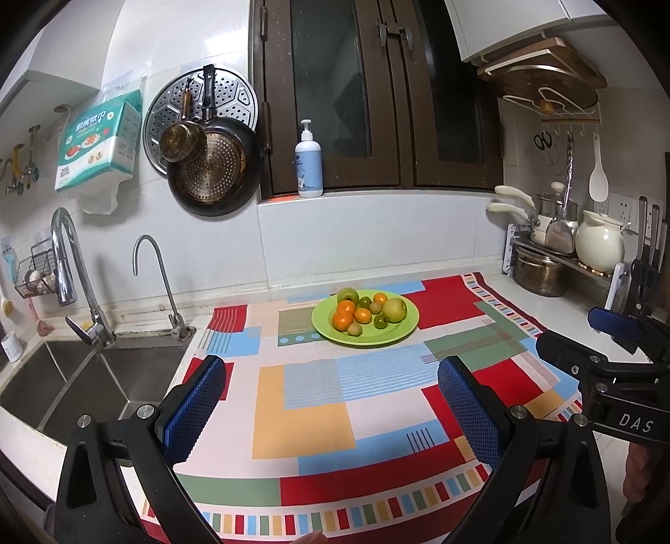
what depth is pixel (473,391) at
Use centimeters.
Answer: 7.8 centimetres.
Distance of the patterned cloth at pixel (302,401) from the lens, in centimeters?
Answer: The camera is 33.8 centimetres from the patterned cloth at pixel (302,401).
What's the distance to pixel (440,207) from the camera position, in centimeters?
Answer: 61.2 centimetres or so.
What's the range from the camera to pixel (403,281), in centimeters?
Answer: Depth: 65.3 centimetres.
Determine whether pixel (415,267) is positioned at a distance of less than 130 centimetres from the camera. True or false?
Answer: True.
